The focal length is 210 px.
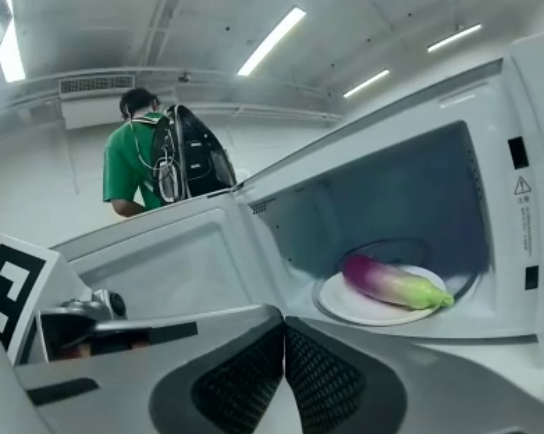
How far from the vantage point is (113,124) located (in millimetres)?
2581

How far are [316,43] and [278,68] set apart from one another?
2.971 feet

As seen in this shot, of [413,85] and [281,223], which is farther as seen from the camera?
[413,85]

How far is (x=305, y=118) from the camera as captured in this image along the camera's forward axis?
4.926 m

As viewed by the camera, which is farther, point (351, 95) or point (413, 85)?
point (351, 95)

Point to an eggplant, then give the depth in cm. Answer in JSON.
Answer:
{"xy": [393, 280], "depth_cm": 17.8}

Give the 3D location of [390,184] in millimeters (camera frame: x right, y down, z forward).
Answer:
(237, -67, 384)

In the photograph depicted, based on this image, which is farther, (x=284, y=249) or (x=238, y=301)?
(x=284, y=249)

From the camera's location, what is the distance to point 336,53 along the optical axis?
12.222 ft

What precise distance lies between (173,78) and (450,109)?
362.6 cm

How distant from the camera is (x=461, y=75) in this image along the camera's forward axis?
3.94 inches

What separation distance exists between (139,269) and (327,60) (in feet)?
17.367

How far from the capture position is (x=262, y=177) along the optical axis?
10.64 inches

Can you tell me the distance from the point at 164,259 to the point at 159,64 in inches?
144.12

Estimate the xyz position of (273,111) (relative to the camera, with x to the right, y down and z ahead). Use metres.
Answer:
(0.012, -2.190, 4.121)

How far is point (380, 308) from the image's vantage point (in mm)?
202

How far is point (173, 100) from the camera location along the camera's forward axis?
2744mm

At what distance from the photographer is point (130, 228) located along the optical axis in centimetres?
21.8
